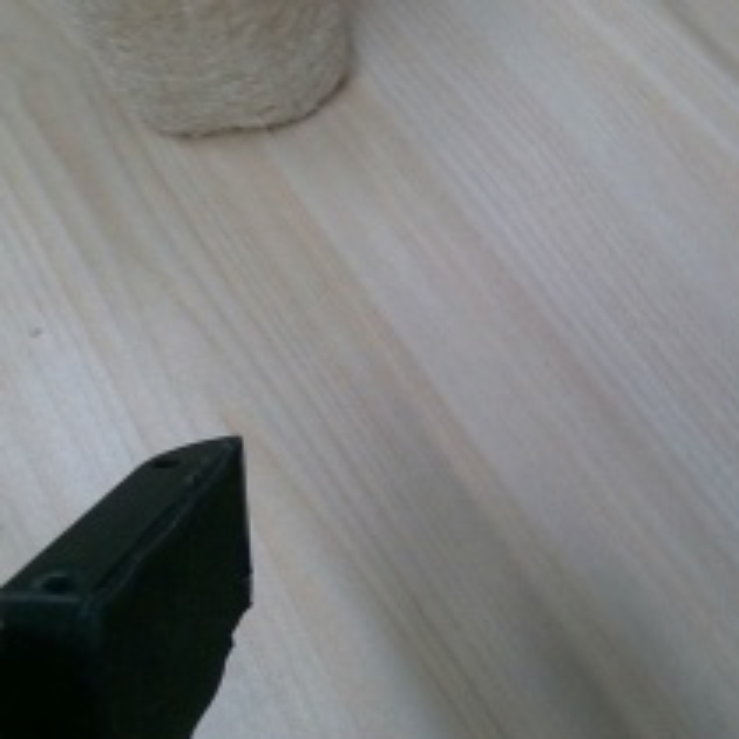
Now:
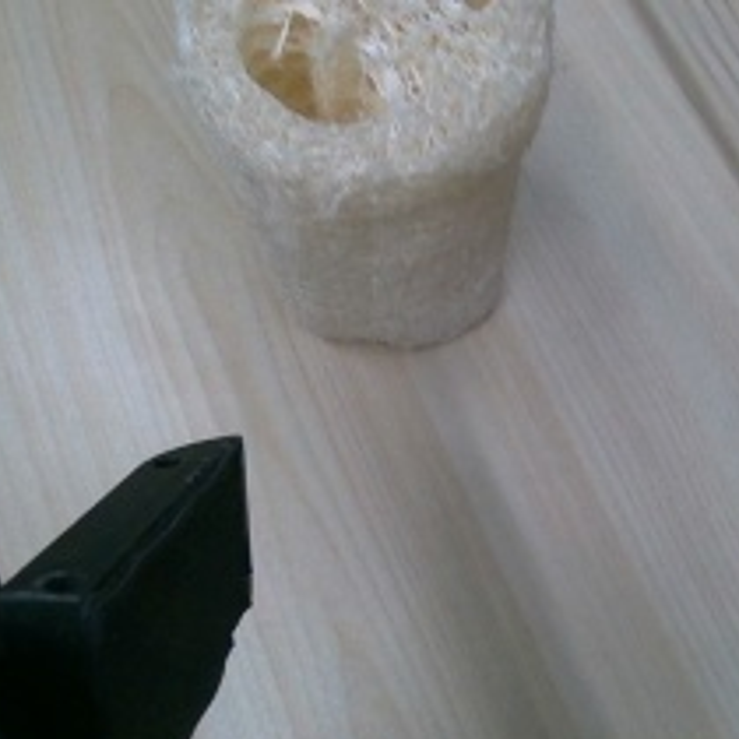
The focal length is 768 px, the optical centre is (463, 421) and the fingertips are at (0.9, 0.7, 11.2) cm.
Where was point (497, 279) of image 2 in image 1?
[340, 32]
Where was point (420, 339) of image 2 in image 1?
[270, 113]
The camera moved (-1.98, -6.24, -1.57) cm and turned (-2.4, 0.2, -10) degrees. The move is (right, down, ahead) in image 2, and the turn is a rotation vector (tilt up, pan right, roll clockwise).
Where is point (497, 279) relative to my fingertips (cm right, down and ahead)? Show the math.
Match in image 1: (340, 32)
Lens distortion: small
With the camera's turn undone = (340, 32) rotated by (2.4, -0.2, 10) degrees = (408, -26)
Disparity in y = -26 - 279 = -305 px
Pixels from centre = -26 - 421 = -447 px
Depth = (focal length * move down - pixels from centre * move ahead) / disparity = (768 * (-6.24) - (-447) * (-1.57)) / (-305) = (-4792.32 - 701.79) / (-305) = -5494.11 / (-305) = 18.0 cm
Right of the camera = (x - centre x) * depth / focal length = (497 - 463) * 18.0 / 768 = 0.8 cm
Down from the camera = (y - centre y) * depth / focal length = (279 - 421) * 18.0 / 768 = -3.3 cm
From the fingertips = (right, down, depth) - fingertips = (0.8, -3.3, 18.0) - (0.9, 0.7, 11.2) = (-0.1, -4.0, 6.8) cm
Is that point where the fingertips would close? no
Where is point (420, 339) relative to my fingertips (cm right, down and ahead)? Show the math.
Match in image 1: (270, 113)
Lens distortion: small
With the camera's turn undone = (270, 113) rotated by (2.4, -0.2, 10) degrees = (324, 45)
Disparity in y = 45 - 339 = -294 px
Pixels from centre = 45 - 421 = -376 px
Depth = (focal length * move down - pixels from centre * move ahead) / disparity = (768 * (-6.24) - (-376) * (-1.57)) / (-294) = (-4792.32 - 590.32) / (-294) = -5382.64 / (-294) = 18.3 cm
Right of the camera = (x - centre x) * depth / focal length = (420 - 463) * 18.3 / 768 = -1.0 cm
Down from the camera = (y - centre y) * depth / focal length = (339 - 421) * 18.3 / 768 = -2.0 cm
From the fingertips = (right, down, depth) - fingertips = (-1.0, -2.0, 18.3) - (0.9, 0.7, 11.2) = (-1.9, -2.7, 7.1) cm
Is that point where the fingertips would close? no
